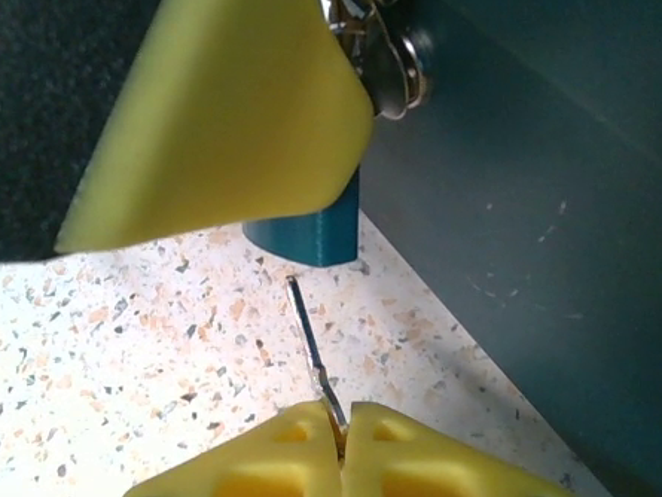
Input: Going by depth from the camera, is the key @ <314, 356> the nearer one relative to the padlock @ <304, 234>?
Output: No.
